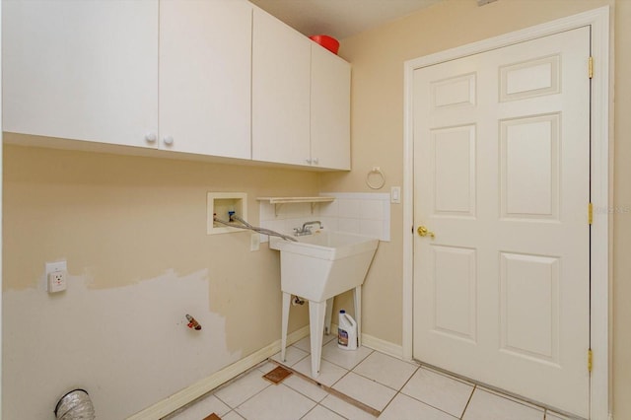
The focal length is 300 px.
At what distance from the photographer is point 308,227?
7.95 feet

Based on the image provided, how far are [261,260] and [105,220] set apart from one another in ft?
3.24

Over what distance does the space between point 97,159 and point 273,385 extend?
1575 mm

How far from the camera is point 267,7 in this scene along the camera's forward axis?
200 centimetres

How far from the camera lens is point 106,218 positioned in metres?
1.42

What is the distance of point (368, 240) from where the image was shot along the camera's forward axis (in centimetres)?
224

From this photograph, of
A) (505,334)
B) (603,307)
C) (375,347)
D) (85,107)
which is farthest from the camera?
(375,347)

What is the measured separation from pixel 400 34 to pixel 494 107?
2.76 ft

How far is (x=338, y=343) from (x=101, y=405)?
1489 millimetres

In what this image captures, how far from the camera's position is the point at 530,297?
1.71 meters

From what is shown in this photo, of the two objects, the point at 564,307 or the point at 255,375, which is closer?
the point at 564,307

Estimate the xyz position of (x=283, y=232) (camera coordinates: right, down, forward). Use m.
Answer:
(-0.24, 0.17, 2.29)

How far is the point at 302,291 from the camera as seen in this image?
197cm

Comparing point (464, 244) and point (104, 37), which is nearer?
point (104, 37)

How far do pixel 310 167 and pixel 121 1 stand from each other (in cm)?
127

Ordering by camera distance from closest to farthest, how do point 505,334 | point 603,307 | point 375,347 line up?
1. point 603,307
2. point 505,334
3. point 375,347

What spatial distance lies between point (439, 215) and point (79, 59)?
1.96 m

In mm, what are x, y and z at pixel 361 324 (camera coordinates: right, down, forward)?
(356, 891, 2363)

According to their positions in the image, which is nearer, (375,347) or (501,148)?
(501,148)

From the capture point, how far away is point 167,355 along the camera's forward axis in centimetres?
164

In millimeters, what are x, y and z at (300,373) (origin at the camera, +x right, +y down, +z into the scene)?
(-99, 1061, 1981)

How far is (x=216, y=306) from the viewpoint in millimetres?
1861

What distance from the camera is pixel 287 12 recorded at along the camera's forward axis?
80.5 inches
